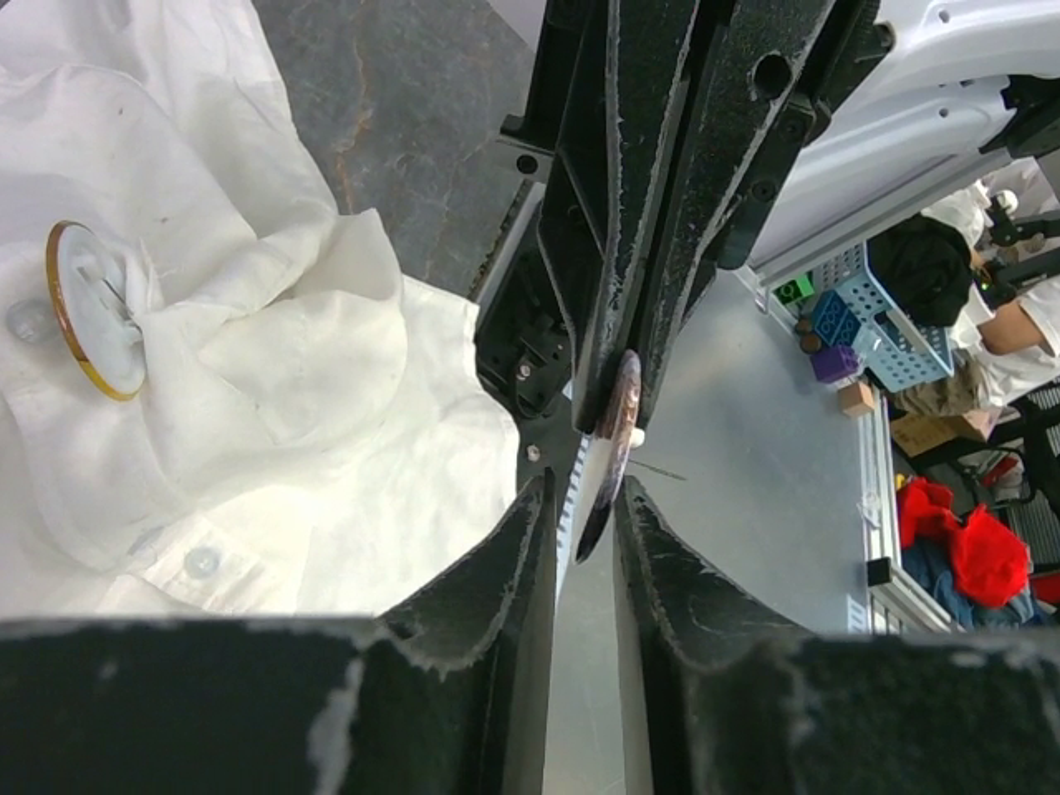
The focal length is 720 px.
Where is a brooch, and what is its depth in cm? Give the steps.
Pixel: (95, 313)
Edge pixels: (67, 222), (122, 399)
Span in pixels = √((122 − 67)² + (399 − 222)²) = 185 px
Physical span ≈ 4.1 cm
Distance from the camera = focal length × physical span ÷ span in pixels = 720 × 4.1 ÷ 185 = 16.0 cm
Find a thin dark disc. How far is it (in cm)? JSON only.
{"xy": [615, 431], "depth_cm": 14.1}
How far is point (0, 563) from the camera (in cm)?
18.6
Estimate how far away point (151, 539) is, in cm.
20.7
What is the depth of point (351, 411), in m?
0.279
